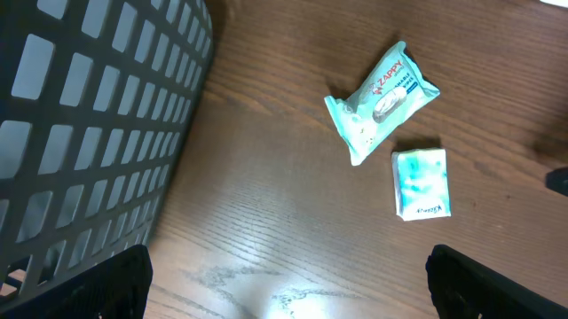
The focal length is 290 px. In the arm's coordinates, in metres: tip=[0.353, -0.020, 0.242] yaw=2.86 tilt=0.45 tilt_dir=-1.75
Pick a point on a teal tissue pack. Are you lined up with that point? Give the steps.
Teal tissue pack: at (419, 164)
Where the gripper would land: (296, 187)
Offset right in the picture: about 0.132 m
Offset up in the picture: about 0.029 m
Picture right, in the arm's axes = (cos(yaw), sin(yaw)) = (cos(2.86), sin(2.86)) = (-0.961, 0.278)
Picture up, in the arm's axes = (-sin(yaw), cos(yaw)) = (-0.278, -0.961)
Move = offset right * picture right + offset up * picture up = 0.132 * (-0.961, 0.278) + 0.029 * (-0.278, -0.961) = (-0.135, 0.009) m
Target = tip + move = (0.353, -0.020) + (-0.135, 0.009) = (0.218, -0.011) m
Distance to move = sqrt((-0.135)^2 + 0.009^2) = 0.135 m
Lined up (within 0.02 m)? 0.135 >= 0.02, so no
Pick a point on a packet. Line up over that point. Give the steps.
Packet: at (395, 92)
Where the gripper would land: (296, 187)
Offset right in the picture: about 0.102 m
Offset up in the picture: about 0.103 m
Picture right, in the arm's axes = (cos(yaw), sin(yaw)) = (cos(2.86), sin(2.86)) = (-0.961, 0.278)
Picture up, in the arm's axes = (-sin(yaw), cos(yaw)) = (-0.278, -0.961)
Move = offset right * picture right + offset up * picture up = 0.102 * (-0.961, 0.278) + 0.103 * (-0.278, -0.961) = (-0.127, -0.071) m
Target = tip + move = (0.353, -0.020) + (-0.127, -0.071) = (0.226, -0.091) m
Distance to move = sqrt((-0.127)^2 + (-0.071)^2) = 0.145 m
Already lined up (within 0.02 m)? 0.145 >= 0.02, so no
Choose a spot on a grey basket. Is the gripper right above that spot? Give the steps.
Grey basket: at (105, 58)
Where the gripper would land: (296, 187)
Offset right in the picture: about -0.103 m
Offset up in the picture: about 0.089 m
Picture right, in the arm's axes = (cos(yaw), sin(yaw)) = (cos(2.86), sin(2.86)) = (-0.961, 0.278)
Picture up, in the arm's axes = (-sin(yaw), cos(yaw)) = (-0.278, -0.961)
Move = offset right * picture right + offset up * picture up = -0.103 * (-0.961, 0.278) + 0.089 * (-0.278, -0.961) = (0.074, -0.114) m
Target = tip + move = (0.353, -0.020) + (0.074, -0.114) = (0.427, -0.134) m
Distance to move = sqrt(0.074^2 + (-0.114)^2) = 0.136 m
Lined up (within 0.02 m)? 0.136 >= 0.02, so no
